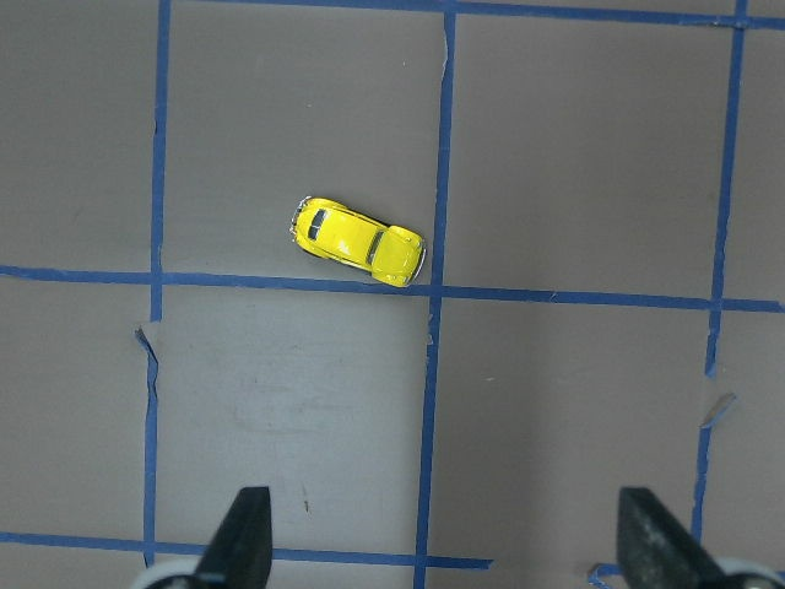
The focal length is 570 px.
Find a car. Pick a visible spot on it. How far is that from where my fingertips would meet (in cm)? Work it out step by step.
Where the fingertips would meet: at (439, 500), depth ≈ 16.0 cm
Car: at (328, 230), depth ≈ 45.1 cm
Ahead = object depth − fingertip depth = 45.1 − 16.0 = 29.1 cm
Right of the fingertips ≈ -6.7 cm
Down from the fingertips ≈ -10.9 cm
Straight-line distance = √(ahead² + right² + down²) = √(29.1² + (-6.7)² + (-10.9)²) = 31.8 cm
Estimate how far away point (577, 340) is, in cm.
49.1
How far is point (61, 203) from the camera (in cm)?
48.4
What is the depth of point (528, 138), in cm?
48.1
